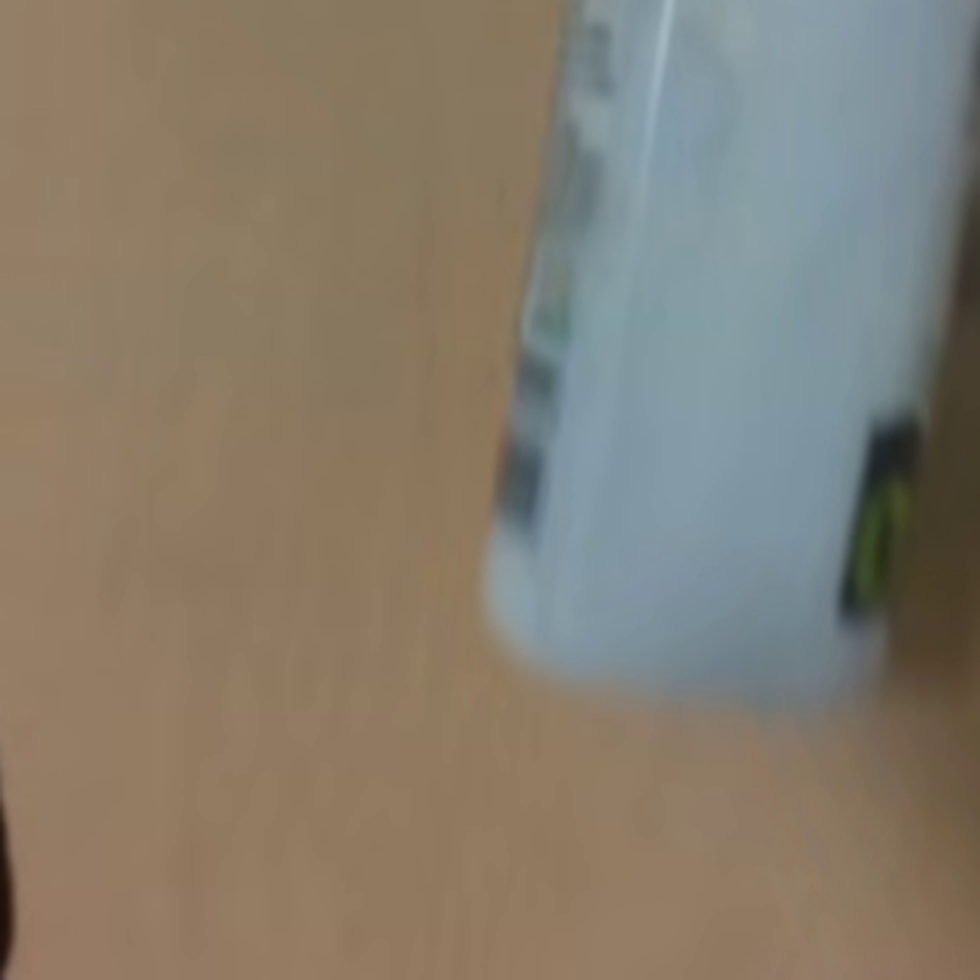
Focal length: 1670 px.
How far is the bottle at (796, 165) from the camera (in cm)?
21.2
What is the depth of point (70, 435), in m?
0.27
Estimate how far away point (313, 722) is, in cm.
27.4
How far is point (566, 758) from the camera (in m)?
0.27
